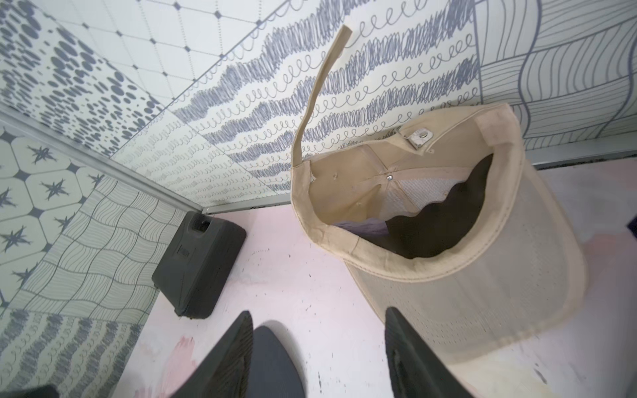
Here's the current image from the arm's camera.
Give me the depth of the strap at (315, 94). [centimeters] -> 26.0 centimeters.
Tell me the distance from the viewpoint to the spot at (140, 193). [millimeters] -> 668 millimeters.
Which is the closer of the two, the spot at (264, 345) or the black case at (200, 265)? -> The spot at (264, 345).
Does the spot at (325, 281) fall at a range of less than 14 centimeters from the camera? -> No.
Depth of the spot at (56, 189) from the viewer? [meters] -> 0.536 meters.
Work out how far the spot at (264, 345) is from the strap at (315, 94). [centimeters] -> 33.3 centimeters.
